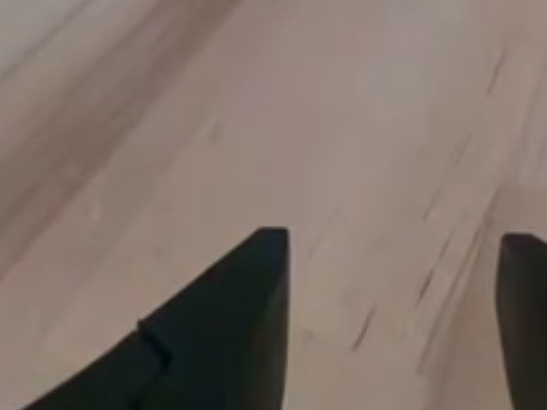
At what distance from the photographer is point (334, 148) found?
25.7 cm

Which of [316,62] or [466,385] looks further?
[316,62]

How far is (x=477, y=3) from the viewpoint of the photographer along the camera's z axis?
1.000 ft

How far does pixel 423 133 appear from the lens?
0.262 m

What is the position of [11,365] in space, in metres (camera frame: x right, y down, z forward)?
(-0.064, 0.039, 0.210)

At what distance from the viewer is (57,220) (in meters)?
0.238

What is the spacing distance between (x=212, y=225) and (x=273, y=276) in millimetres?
148

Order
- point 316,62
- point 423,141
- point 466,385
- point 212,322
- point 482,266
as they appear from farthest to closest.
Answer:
point 316,62, point 423,141, point 482,266, point 466,385, point 212,322

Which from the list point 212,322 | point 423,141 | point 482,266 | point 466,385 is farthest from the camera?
point 423,141

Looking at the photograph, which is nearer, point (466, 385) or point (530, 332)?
point (530, 332)

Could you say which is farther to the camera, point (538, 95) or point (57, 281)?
point (538, 95)

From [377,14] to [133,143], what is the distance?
0.348ft

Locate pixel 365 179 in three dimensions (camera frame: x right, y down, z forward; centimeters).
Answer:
(2.8, -0.8, 24.9)

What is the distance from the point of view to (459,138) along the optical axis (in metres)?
0.261

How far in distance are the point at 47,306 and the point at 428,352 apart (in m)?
0.099

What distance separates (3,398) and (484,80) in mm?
179

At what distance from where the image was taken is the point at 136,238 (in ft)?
0.769

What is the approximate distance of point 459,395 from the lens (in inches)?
8.12

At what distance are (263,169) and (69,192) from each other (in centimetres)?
5.7

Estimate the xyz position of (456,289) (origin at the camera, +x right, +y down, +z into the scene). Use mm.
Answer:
(50, 23, 225)

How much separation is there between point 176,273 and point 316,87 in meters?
0.085

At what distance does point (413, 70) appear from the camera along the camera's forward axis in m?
0.281

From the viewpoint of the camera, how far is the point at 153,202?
0.242 meters
